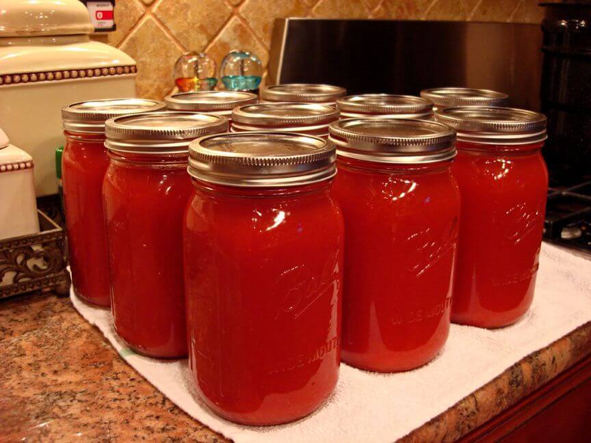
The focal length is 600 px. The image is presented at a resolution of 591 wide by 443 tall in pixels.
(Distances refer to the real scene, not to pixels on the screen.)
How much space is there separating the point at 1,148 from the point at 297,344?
42 cm

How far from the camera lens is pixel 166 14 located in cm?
108

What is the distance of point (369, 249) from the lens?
0.54 metres

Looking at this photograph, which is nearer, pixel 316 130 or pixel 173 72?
pixel 316 130

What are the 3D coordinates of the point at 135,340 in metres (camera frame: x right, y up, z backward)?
(-0.16, -0.12, -0.59)

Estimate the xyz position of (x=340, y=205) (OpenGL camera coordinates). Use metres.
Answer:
(0.04, 0.01, -0.54)

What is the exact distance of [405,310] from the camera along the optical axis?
1.83 feet

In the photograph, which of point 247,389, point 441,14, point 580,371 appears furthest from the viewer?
point 441,14

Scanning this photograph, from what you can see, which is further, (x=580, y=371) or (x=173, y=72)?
(x=173, y=72)

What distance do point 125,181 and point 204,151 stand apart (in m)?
0.13

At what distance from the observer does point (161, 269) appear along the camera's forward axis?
1.85 ft

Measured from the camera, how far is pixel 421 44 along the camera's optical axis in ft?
4.48

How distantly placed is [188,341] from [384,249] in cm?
19

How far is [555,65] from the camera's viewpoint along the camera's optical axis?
1.06m

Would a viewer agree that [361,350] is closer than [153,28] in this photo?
Yes

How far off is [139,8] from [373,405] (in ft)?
2.68

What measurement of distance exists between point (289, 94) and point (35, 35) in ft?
1.13

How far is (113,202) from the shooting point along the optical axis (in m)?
0.57

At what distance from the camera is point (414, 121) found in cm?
60

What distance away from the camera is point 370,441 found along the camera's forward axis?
0.48 m

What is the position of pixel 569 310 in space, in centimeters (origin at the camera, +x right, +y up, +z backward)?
(33, -11, -71)

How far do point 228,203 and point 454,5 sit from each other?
4.20 ft

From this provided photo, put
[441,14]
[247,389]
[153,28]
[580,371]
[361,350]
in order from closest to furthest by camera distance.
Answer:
[247,389], [361,350], [580,371], [153,28], [441,14]
